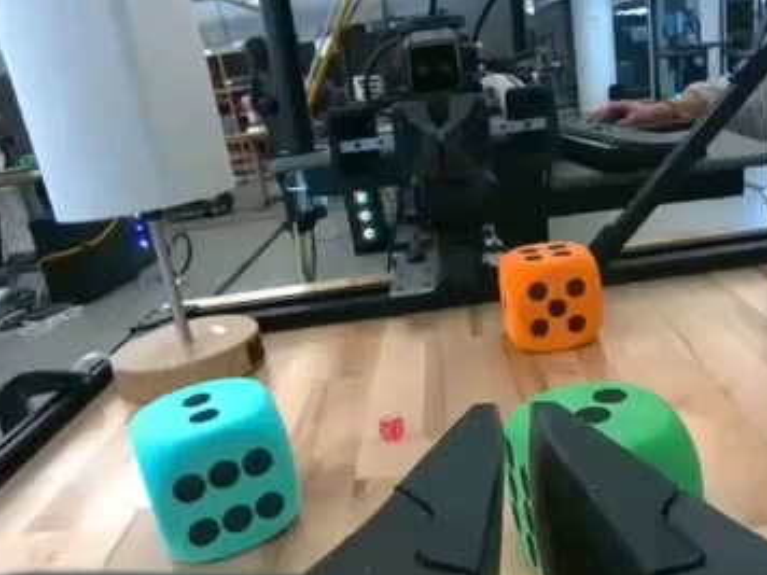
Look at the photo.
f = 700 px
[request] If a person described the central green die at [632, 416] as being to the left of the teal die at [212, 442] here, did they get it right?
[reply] no
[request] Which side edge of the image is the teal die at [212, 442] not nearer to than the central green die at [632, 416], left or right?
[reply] right
